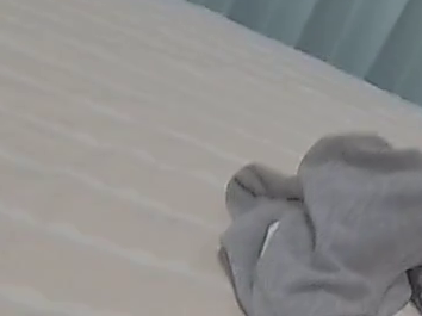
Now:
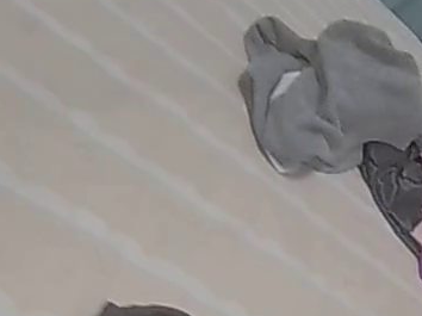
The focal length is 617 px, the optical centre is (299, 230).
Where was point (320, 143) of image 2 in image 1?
[326, 300]
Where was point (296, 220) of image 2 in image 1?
out of view
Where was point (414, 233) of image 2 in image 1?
out of view
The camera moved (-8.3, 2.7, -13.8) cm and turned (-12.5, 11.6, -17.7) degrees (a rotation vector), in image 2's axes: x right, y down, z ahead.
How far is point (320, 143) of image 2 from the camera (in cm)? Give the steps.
Match in image 1: (326, 300)
Lens distortion: small
Without the rotation = (326, 300) rotated by (12.5, -11.6, 17.7) degrees = (200, 152)
Parallax in x = 200 - 320 = -120 px
Pixels from centre = 200 - 299 = -99 px
Depth = (focal length * move right - pixels from centre * move ahead) / parallax = (617 * (-8.3) - (-99) * (-13.8)) / (-120) = (-5121.1 - 1366.2) / (-120) = -6487.3 / (-120) = 54.1 cm
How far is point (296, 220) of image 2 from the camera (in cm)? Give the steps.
Match in image 1: out of view, so can't triangulate
Depth: about 53.0 cm
